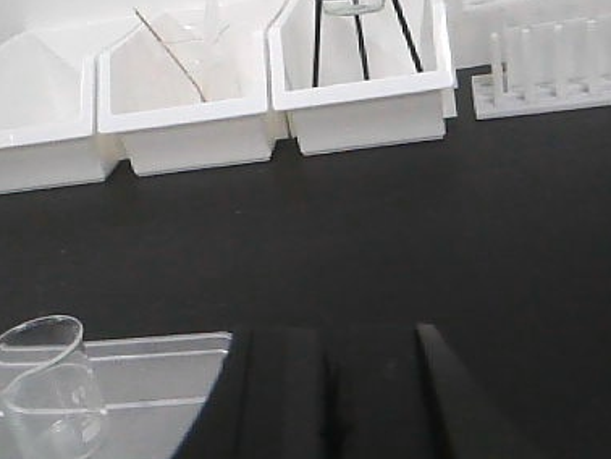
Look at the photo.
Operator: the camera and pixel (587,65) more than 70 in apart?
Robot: No
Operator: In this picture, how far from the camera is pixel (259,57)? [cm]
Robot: I'd say 70.1 cm.
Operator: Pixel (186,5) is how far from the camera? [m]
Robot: 0.883 m from the camera.
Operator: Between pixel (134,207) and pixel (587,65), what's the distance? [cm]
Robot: Somewhere around 42.2 cm.
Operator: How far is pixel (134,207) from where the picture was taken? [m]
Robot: About 0.680 m.
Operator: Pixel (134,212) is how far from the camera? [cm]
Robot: Approximately 67.0 cm.
